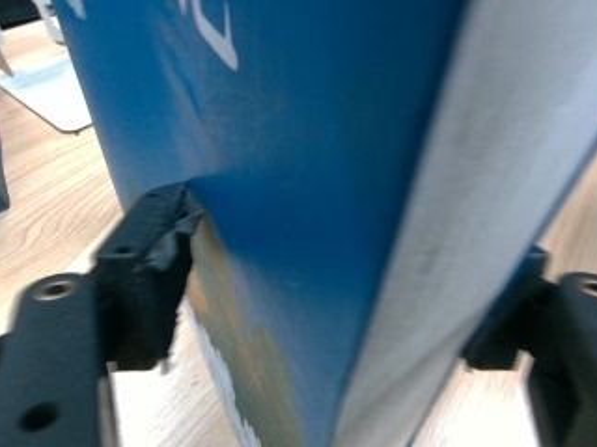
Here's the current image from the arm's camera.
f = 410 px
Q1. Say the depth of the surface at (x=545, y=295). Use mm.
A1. Its depth is about 75 mm.

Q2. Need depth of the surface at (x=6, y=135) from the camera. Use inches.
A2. Approximately 10.7 in.

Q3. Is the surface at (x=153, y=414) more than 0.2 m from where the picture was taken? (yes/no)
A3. No

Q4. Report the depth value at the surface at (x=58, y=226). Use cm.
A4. Estimated at 21.0 cm.

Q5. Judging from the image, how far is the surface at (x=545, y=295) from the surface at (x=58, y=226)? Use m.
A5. About 0.220 m apart.

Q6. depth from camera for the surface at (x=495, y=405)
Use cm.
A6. Looks like 15.3 cm.

